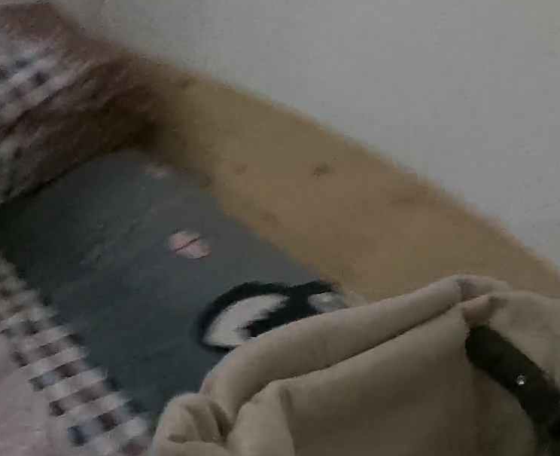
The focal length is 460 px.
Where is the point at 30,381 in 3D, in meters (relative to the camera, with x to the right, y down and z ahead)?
(-0.311, 0.180, 0.494)

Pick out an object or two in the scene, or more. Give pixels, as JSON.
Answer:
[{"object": "beige garment", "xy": [356, 414]}]

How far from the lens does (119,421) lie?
505 mm

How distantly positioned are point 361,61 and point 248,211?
1.117 feet

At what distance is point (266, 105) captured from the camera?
2.686 ft

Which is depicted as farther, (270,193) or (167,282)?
(270,193)

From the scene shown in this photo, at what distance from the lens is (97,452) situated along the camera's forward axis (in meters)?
0.448

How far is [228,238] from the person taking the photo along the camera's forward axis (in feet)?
2.364

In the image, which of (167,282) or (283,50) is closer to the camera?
(167,282)

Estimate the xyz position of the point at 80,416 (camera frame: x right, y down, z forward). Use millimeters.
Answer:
(-239, 219, 483)

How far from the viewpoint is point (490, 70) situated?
0.664 m

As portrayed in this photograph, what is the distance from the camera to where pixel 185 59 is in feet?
3.161

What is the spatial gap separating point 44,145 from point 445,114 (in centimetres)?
65.5

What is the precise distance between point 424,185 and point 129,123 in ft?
1.832

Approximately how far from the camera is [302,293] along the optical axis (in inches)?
24.71

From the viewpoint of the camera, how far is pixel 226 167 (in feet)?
2.831

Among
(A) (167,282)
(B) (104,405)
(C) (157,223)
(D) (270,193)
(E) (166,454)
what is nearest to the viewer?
(E) (166,454)

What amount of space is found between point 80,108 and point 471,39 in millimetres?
661
